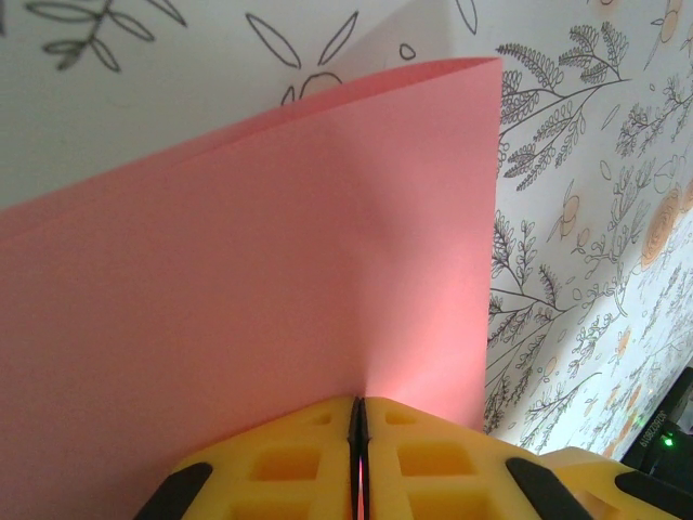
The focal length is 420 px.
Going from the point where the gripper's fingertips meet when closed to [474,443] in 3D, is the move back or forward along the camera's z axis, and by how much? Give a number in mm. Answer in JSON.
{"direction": "back", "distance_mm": 26}

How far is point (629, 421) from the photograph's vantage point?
0.327 metres

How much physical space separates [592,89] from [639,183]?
6.9cm

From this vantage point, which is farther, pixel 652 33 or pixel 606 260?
pixel 606 260

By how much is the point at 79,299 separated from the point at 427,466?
0.190 ft

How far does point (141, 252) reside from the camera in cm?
5.2

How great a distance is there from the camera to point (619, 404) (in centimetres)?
28.0

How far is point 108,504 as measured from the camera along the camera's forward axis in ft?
0.202

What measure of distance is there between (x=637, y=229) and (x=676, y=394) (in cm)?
34.5

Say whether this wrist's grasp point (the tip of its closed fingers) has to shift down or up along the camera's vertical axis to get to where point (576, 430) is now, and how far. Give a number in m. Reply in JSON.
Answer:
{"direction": "down", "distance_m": 0.058}

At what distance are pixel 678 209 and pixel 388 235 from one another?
0.209 metres

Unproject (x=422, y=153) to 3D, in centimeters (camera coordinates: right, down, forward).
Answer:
(1.3, -1.9, 7.6)

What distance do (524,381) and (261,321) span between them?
0.405 ft

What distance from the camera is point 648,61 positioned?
0.431 feet

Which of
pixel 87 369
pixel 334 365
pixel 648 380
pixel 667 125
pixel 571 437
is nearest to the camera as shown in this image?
pixel 87 369

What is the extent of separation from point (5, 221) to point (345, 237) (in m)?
0.045

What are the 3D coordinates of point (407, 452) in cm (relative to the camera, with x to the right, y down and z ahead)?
(0.9, 3.2, 6.9)

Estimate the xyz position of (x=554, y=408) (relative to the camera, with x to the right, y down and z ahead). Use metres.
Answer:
(0.093, 0.068, 0.191)

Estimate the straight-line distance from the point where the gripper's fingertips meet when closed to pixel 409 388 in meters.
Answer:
0.015

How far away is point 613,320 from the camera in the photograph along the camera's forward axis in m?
0.203

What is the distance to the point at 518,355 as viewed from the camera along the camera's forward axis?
143mm

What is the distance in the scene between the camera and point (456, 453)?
68mm

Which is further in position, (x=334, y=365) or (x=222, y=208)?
(x=334, y=365)

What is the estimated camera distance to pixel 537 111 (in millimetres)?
101

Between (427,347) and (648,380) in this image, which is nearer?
(427,347)

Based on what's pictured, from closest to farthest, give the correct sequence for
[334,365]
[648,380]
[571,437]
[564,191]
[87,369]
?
[87,369] → [334,365] → [564,191] → [571,437] → [648,380]

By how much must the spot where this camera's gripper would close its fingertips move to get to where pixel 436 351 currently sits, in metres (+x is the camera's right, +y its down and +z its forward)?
(0.019, -0.012, 0.009)
